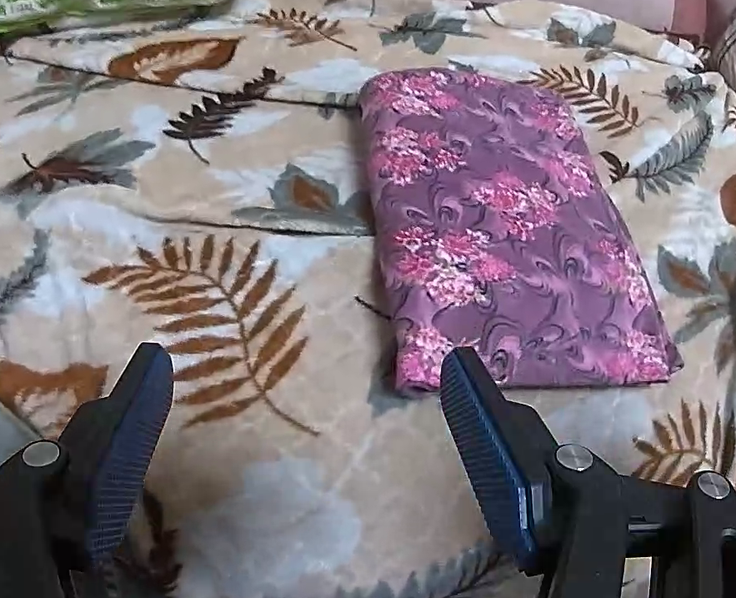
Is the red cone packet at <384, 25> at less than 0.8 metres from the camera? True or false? I can't spot any red cone packet.
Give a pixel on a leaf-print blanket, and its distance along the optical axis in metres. <112, 222>, 0.360 metres
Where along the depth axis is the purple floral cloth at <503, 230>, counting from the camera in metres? The camera is 0.355 metres from the purple floral cloth at <503, 230>.
